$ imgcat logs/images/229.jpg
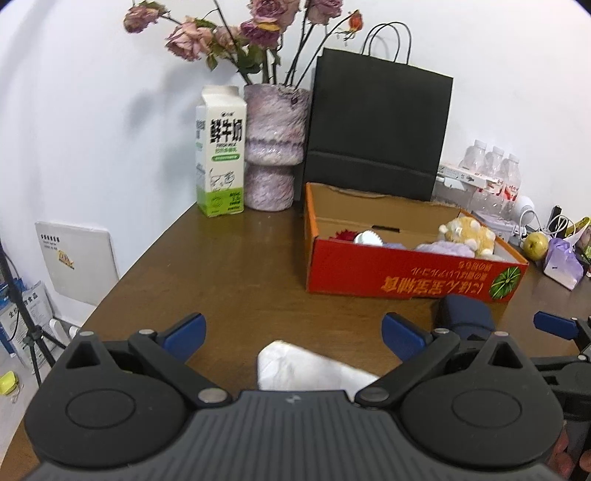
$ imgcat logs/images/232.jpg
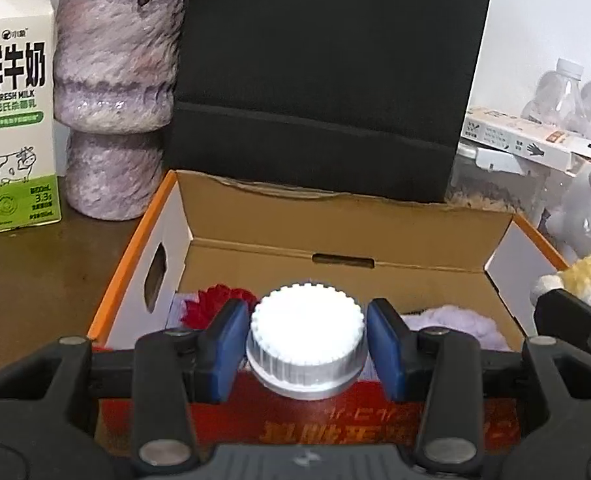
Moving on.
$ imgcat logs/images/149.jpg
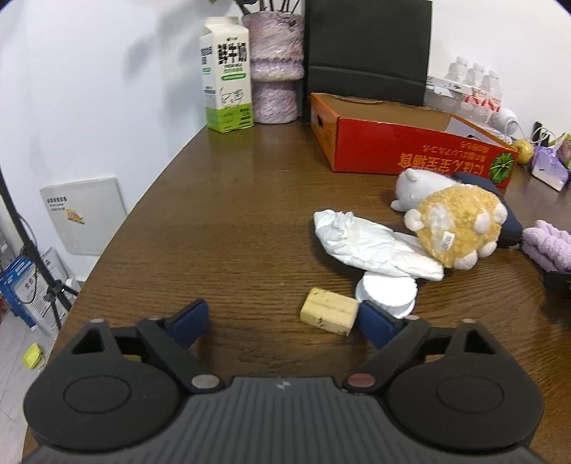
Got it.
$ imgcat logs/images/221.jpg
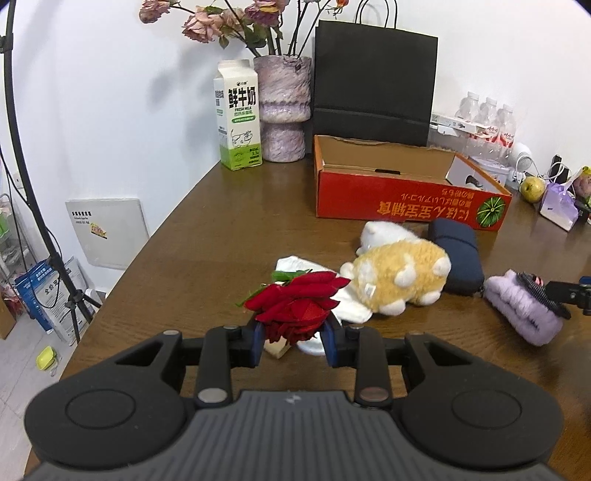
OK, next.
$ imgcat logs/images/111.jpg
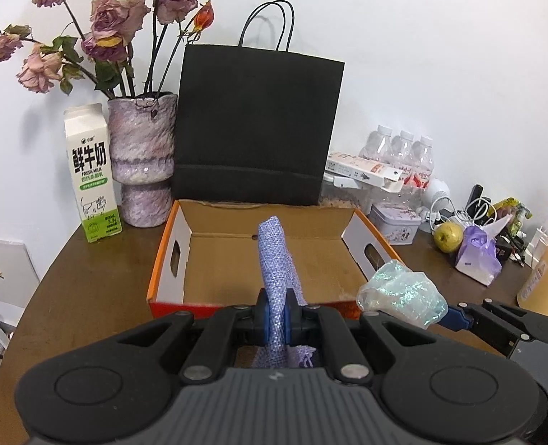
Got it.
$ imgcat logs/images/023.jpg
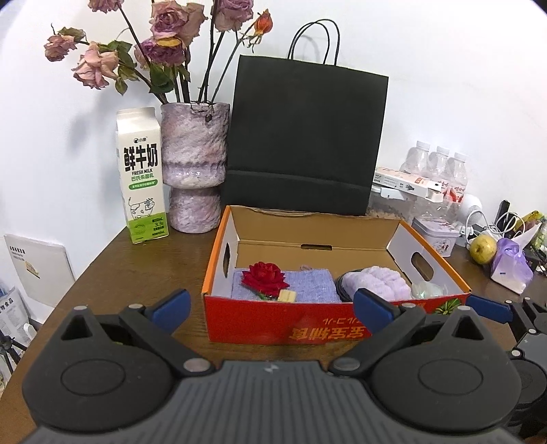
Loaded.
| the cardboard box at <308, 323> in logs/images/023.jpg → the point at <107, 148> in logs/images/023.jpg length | 576 millimetres |
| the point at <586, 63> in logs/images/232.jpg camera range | 482 millimetres |
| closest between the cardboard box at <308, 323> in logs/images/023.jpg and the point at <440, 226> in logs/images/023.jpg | the cardboard box at <308, 323> in logs/images/023.jpg |
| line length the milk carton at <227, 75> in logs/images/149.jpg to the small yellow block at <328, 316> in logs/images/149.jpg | 443 millimetres |
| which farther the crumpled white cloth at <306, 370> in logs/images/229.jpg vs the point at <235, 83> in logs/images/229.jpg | the point at <235, 83> in logs/images/229.jpg |
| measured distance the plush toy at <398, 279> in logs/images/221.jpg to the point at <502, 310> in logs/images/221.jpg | 149 millimetres |
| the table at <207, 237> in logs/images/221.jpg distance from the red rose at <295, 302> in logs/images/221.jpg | 256 millimetres |
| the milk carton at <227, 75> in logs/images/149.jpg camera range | 405 millimetres |
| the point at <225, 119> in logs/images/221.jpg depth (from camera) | 495 millimetres |
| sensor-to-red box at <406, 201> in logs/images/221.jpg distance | 364 millimetres |
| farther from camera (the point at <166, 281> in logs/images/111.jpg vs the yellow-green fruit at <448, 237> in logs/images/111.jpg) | the yellow-green fruit at <448, 237> in logs/images/111.jpg |
